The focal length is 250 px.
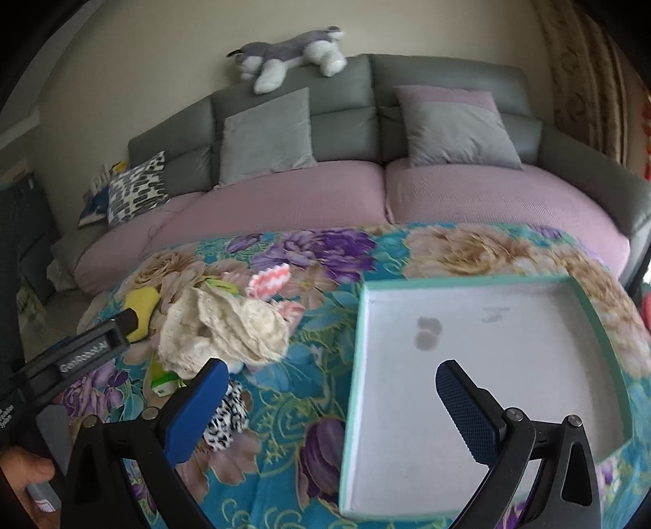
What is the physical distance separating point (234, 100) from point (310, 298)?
3.696 feet

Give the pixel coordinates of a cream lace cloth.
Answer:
(228,330)

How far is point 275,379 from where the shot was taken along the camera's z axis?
0.238 metres

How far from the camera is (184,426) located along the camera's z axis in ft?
0.216

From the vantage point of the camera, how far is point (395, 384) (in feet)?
0.695

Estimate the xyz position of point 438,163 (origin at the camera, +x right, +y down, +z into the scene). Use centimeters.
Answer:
(33.5, -38.3, 65.3)

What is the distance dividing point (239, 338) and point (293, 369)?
80mm

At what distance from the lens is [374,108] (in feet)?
2.691

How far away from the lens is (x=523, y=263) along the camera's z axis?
0.290 metres

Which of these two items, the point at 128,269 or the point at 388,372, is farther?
the point at 128,269

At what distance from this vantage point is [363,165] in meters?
0.805

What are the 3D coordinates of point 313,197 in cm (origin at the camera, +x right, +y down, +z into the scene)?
(-4.0, -21.8, 57.8)

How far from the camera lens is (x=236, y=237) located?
0.499m

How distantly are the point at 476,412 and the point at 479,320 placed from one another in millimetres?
204

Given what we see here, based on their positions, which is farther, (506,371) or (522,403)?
(506,371)

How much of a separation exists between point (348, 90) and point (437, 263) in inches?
35.91

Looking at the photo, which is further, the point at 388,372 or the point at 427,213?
the point at 427,213

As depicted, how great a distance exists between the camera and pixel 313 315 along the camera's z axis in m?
0.296

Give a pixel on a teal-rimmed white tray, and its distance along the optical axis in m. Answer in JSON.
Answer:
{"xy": [479, 358], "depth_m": 0.207}
